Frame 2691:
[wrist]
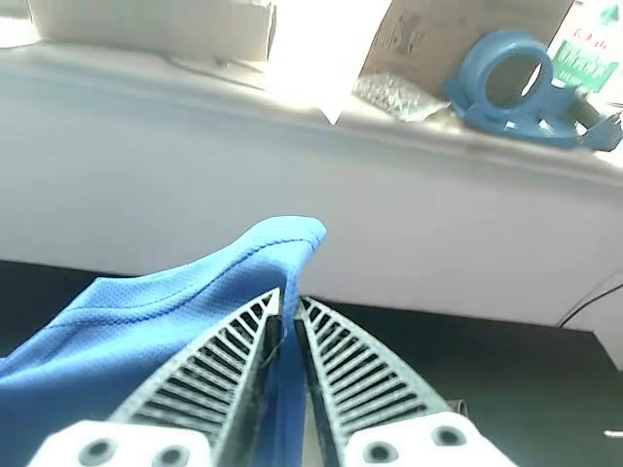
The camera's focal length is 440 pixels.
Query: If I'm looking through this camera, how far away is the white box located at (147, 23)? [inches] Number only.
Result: 14.7
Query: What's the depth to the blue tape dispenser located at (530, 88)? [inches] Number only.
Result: 19.3
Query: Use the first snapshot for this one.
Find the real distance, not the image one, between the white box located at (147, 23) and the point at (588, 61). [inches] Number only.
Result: 19.0
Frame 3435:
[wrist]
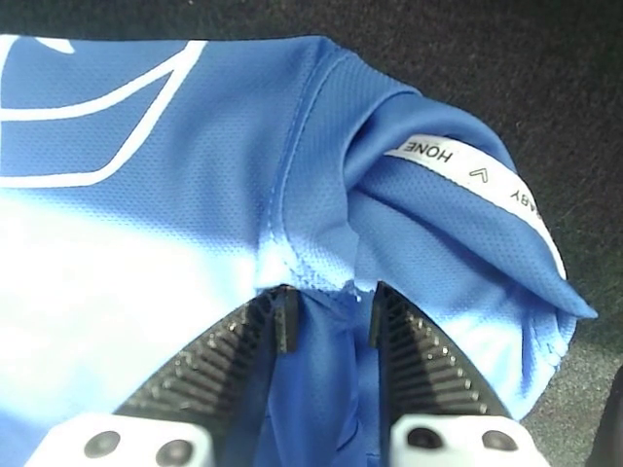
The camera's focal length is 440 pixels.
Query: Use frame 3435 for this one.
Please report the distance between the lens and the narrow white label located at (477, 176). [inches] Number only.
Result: 5.0
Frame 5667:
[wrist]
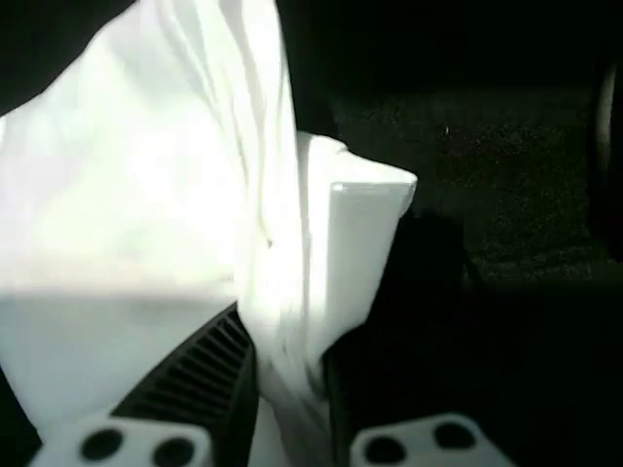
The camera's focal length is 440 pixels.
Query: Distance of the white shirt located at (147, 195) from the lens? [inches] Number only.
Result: 5.6
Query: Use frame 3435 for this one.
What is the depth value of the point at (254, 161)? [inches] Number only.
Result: 5.1
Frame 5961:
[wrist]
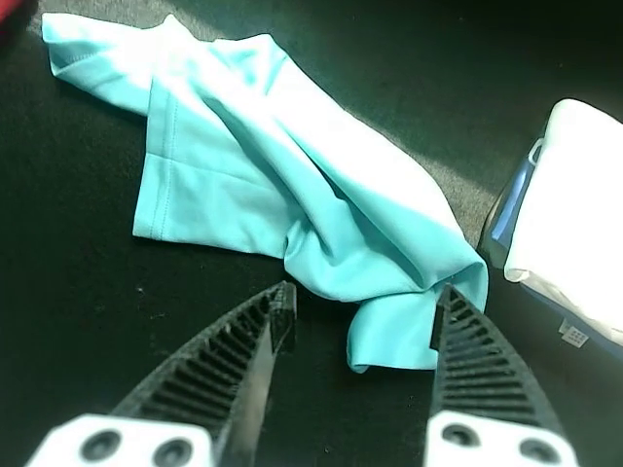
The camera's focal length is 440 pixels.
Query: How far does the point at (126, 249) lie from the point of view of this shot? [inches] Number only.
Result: 12.3
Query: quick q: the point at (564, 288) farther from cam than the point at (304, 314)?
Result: no
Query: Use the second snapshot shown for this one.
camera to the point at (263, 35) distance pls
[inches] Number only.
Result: 5.6
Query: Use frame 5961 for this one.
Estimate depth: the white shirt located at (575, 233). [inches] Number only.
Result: 10.9
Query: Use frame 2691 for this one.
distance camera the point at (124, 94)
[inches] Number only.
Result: 15.5
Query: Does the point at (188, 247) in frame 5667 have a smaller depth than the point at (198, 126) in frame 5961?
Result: yes
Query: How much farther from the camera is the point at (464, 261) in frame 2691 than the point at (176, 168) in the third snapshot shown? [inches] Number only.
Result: 16.0
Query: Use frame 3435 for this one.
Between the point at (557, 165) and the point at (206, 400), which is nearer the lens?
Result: point at (206, 400)
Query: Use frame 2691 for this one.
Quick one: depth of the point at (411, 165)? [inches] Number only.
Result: 17.9
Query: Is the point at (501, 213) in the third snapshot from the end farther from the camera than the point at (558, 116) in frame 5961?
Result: no
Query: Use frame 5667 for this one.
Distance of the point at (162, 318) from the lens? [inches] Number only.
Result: 5.7
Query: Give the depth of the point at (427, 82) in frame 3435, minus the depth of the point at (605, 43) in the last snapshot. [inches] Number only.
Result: -9.8
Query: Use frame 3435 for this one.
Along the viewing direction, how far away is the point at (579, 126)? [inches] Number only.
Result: 5.7
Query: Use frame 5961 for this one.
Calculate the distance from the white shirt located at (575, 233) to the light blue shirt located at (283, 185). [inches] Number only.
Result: 7.5
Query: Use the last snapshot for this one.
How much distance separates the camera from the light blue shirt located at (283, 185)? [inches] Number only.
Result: 12.1
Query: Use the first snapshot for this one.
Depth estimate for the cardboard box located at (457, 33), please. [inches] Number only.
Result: 18.5
